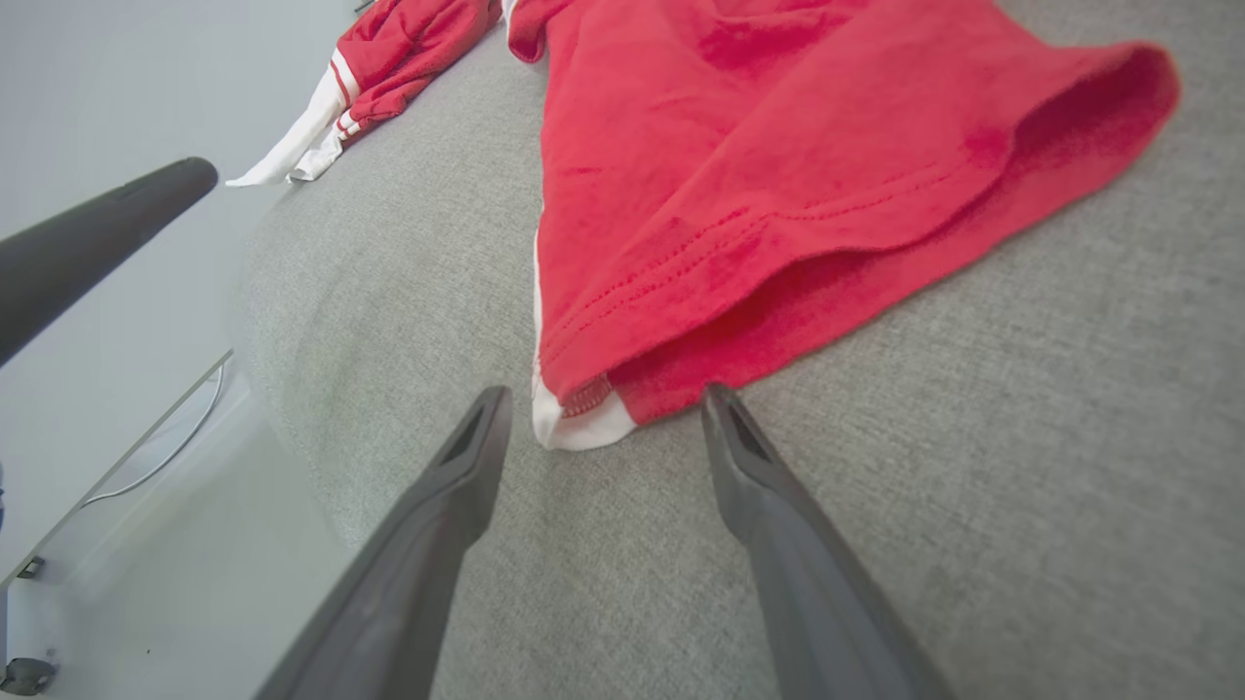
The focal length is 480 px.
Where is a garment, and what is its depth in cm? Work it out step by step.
Location: (805, 147)
Edges: (539, 225), (1100, 187)
Apparent size = √((1100 − 539)² + (225 − 187)²) = 562 px
Real size ≈ 13.1 cm
Distance from the camera = focal length × real size ÷ apparent size = 480 × 13.1 ÷ 562 = 11.2 cm
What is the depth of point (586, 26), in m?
0.164
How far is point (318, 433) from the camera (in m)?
0.197
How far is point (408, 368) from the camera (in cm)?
17.7
